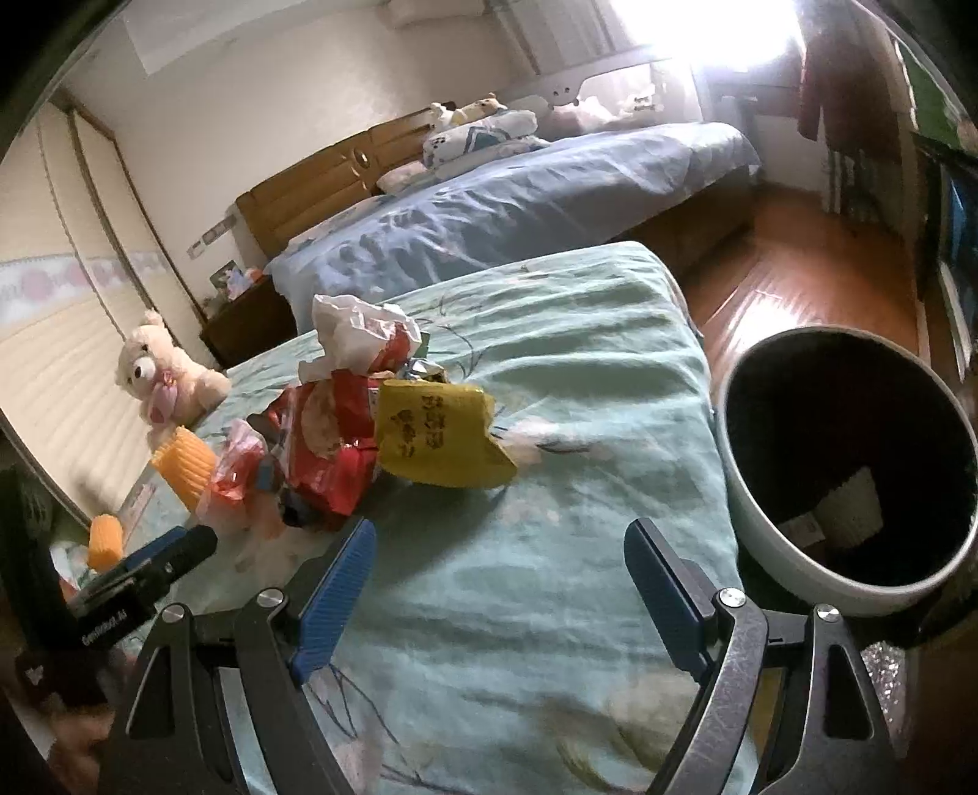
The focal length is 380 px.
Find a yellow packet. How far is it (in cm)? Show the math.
Pixel: (437, 435)
Edge pixels: (375, 430), (495, 437)
Size in pixels = sqrt((495 - 375)^2 + (437 - 430)^2) = 120 px
Actual size ≈ 5.5 cm
Distance from the camera = focal length * actual size / size in pixels = 380 * 5.5 / 120 = 17.4 cm
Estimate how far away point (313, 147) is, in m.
1.859
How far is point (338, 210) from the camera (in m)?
2.090
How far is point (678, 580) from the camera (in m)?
0.078
